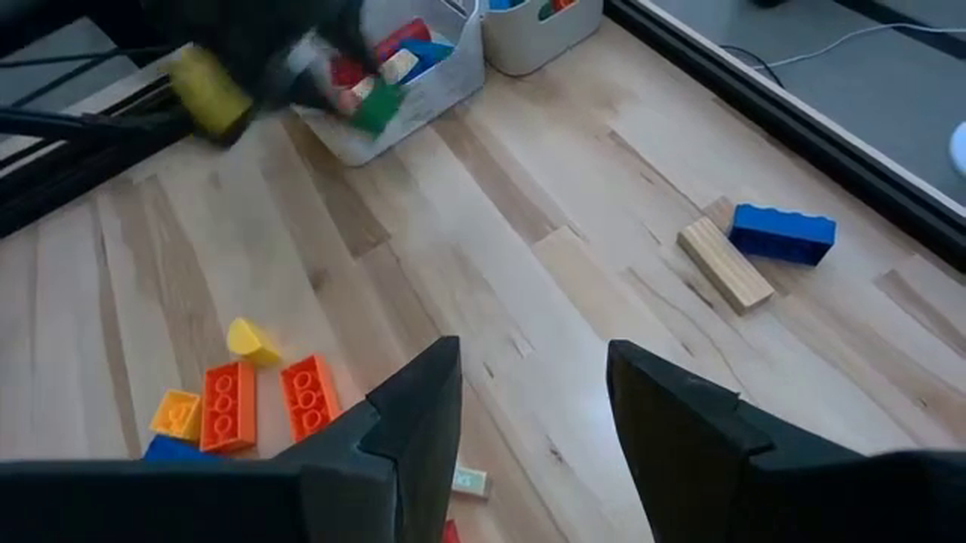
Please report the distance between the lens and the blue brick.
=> 0.337 m.
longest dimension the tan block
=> 0.075 m.
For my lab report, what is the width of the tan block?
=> 0.028 m.
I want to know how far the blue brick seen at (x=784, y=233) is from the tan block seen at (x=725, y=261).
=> 0.042 m.
